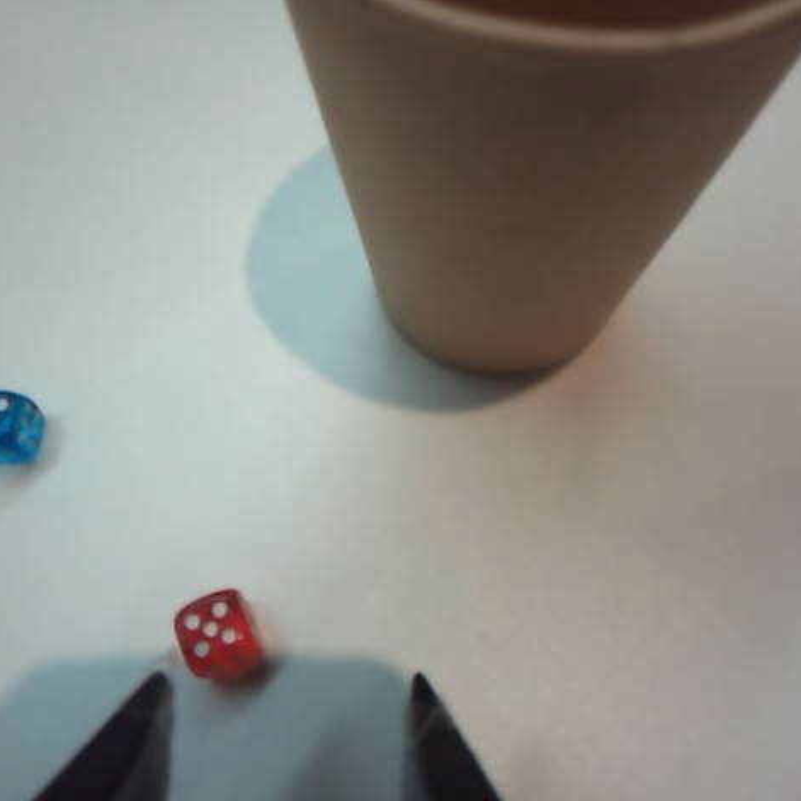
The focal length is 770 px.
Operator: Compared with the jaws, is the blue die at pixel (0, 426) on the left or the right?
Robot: left
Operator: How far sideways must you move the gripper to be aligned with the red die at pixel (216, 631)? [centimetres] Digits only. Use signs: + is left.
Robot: 1.5
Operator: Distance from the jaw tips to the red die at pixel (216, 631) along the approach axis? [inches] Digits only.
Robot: 1.2
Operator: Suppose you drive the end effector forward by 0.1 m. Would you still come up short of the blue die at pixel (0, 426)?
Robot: Nope
